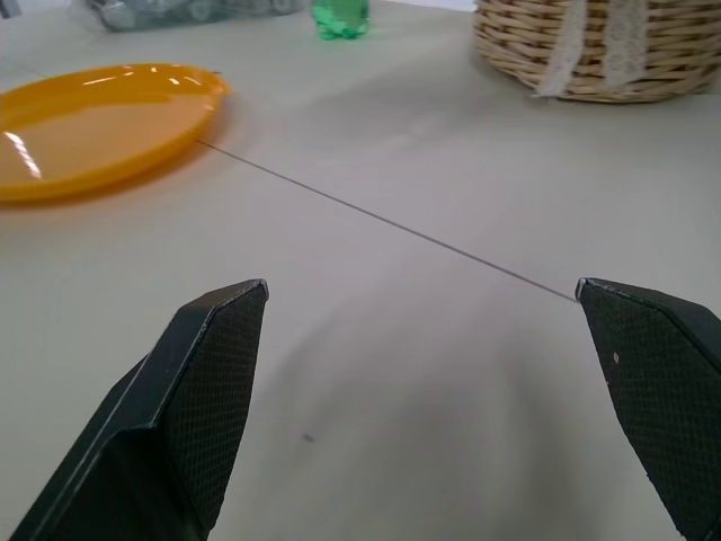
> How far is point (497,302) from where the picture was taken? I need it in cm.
18.3 centimetres.
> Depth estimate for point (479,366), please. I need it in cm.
15.5 centimetres.
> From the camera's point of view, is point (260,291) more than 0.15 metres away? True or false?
False.
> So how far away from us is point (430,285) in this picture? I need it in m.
0.194 metres.
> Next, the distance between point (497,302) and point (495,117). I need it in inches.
7.4 inches.
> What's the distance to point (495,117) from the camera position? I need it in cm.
31.9 centimetres.
